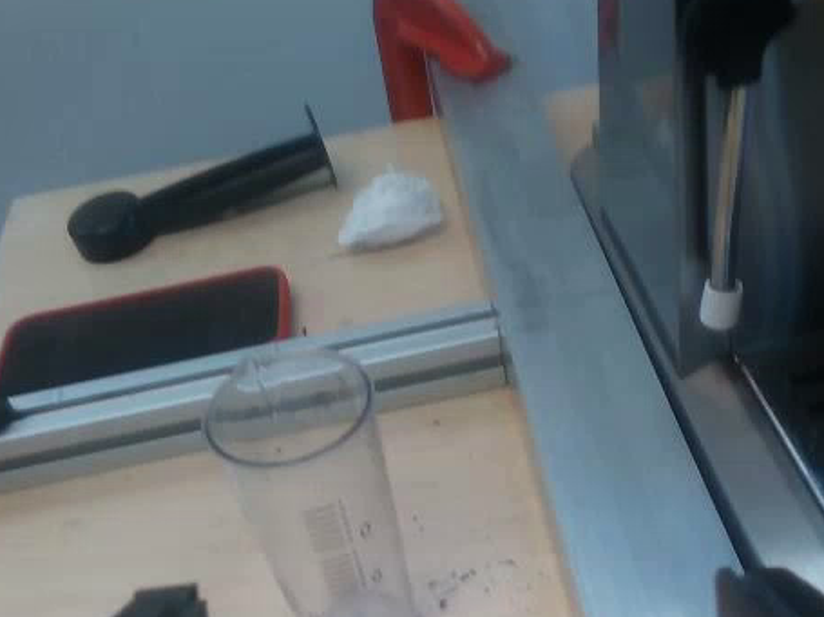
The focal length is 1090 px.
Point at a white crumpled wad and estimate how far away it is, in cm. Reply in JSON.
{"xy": [390, 212], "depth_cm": 59.3}
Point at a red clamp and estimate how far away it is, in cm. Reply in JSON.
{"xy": [430, 37], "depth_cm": 65.4}
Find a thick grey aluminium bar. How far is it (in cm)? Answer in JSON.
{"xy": [558, 362], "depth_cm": 42.4}
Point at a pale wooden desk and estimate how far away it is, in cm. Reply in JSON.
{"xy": [51, 578], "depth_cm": 45.7}
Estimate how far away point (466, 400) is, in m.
0.496
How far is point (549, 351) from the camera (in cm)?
43.0
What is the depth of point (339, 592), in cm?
35.3
